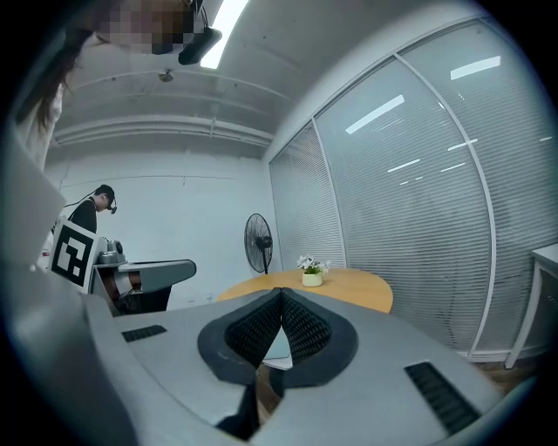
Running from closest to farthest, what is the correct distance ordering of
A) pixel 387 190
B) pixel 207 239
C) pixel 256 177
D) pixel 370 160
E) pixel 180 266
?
1. pixel 180 266
2. pixel 387 190
3. pixel 370 160
4. pixel 207 239
5. pixel 256 177

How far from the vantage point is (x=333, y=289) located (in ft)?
2.101

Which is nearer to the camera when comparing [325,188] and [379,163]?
[379,163]

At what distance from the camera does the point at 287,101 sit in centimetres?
163.8

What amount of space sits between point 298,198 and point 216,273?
1502mm

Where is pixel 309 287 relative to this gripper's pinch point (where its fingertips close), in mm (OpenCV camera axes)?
(174, 335, 625)

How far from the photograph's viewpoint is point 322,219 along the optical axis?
130.6 cm

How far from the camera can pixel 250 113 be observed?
2.073 meters

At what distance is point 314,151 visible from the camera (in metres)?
1.336

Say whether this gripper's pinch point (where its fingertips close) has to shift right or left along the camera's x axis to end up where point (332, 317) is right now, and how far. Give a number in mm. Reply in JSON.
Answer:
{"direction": "right", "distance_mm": 35}

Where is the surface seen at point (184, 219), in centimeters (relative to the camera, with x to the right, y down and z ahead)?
(-135.0, -4.3, 158.4)

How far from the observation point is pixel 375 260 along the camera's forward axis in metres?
0.869

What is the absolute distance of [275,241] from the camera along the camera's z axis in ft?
6.589

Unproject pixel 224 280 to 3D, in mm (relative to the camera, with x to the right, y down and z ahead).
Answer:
(-812, 833, 1690)

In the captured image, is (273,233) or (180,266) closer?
(180,266)

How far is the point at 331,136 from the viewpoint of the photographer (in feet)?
3.705

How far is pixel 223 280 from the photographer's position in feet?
5.526

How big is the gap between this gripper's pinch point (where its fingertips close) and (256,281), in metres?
0.959

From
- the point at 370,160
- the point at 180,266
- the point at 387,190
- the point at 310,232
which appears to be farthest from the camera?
the point at 310,232

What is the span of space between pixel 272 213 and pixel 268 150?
113.0cm

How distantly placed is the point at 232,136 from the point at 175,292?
2392 mm

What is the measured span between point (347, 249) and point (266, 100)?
2746 mm

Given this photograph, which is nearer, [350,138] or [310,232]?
[350,138]

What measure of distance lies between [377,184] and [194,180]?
2.239 metres

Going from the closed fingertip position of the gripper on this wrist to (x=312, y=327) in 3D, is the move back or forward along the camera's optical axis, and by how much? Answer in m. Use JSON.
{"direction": "back", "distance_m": 0.042}

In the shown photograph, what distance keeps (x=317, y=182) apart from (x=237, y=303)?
55.16 inches

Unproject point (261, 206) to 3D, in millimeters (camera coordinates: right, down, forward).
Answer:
(-342, -253, 2147)
